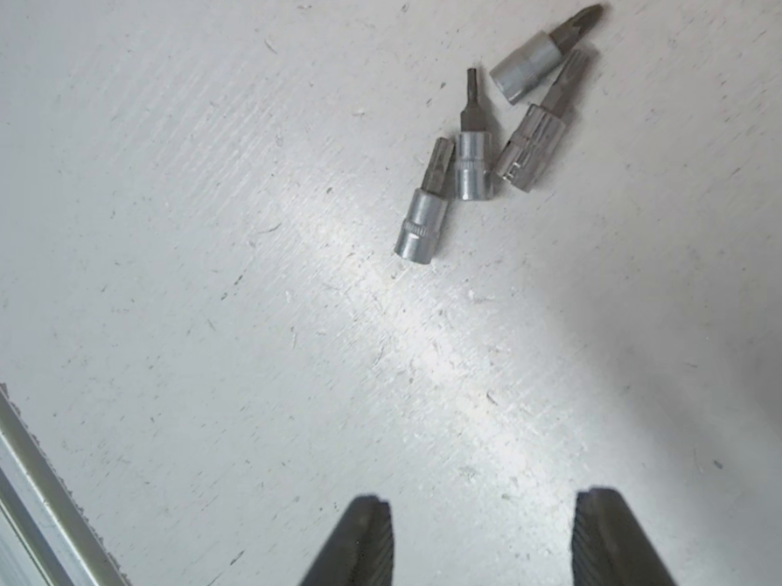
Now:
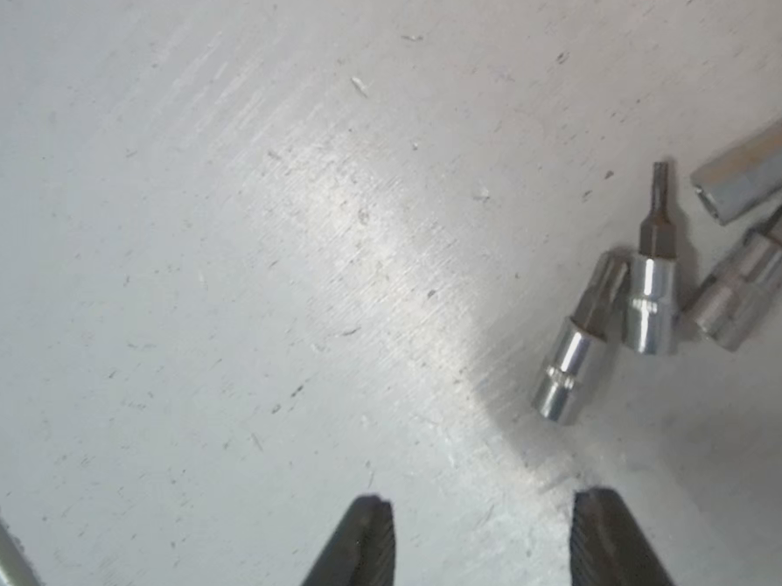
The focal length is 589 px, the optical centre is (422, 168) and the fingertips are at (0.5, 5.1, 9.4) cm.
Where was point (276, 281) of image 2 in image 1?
[220, 198]
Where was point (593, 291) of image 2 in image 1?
[432, 165]
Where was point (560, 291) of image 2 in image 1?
[415, 173]
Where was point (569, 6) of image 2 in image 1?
out of view
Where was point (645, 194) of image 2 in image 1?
[464, 92]
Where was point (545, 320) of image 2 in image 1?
[405, 195]
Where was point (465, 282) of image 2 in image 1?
[351, 178]
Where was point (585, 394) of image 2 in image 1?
[434, 240]
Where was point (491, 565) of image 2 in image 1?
[384, 394]
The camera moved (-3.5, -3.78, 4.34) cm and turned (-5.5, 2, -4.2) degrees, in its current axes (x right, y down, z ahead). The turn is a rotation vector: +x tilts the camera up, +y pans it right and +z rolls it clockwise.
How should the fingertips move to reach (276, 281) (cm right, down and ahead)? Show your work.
Same point in image 1: (220, 198)
Lens distortion: small
Corrected for the turn = (220, 198) rotated by (5.5, -2, 4.2) degrees = (197, 126)
Parallax in y = 126 - 281 = -155 px
Pixels from centre = 126 - 168 = -42 px
Depth = (focal length × move down - pixels from centre × move ahead) / parallax = (589 × (-3.78) - (-42) × 4.34) / (-155) = (-2226.42 - (-182.28)) / (-155) = -2044.14 / (-155) = 13.2 cm
Right of the camera = (x - centre x) × depth / focal length = (276 - 422) × 13.2 / 589 = -3.3 cm
Down from the camera = (y - centre y) × depth / focal length = (281 - 168) × 13.2 / 589 = 2.5 cm
Offset = (right, down, depth) - fingertips = (-3.3, 2.5, 13.2) - (0.5, 5.1, 9.4) = (-3.8, -2.6, 3.8) cm
Between the fingers? no
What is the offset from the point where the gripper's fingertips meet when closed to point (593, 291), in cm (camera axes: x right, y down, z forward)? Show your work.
Same point in image 1: (432, 165)
Lens distortion: small
Corrected for the turn = (432, 165) rotated by (5.5, -2, 4.2) degrees = (414, 108)
Parallax in y = 108 - 291 = -183 px
Pixels from centre = 108 - 168 = -60 px
Depth = (focal length × move down - pixels from centre × move ahead) / parallax = (589 × (-3.78) - (-60) × 4.34) / (-183) = (-2226.42 - (-260.4)) / (-183) = -1966.02 / (-183) = 10.7 cm
Right of the camera ≈ 3.1 cm
Down from the camera ≈ 2.1 cm
Offset = (right, down, depth) - fingertips = (3.1, 2.1, 10.7) - (0.5, 5.1, 9.4) = (2.6, -3.0, 1.3) cm
Between the fingers? no
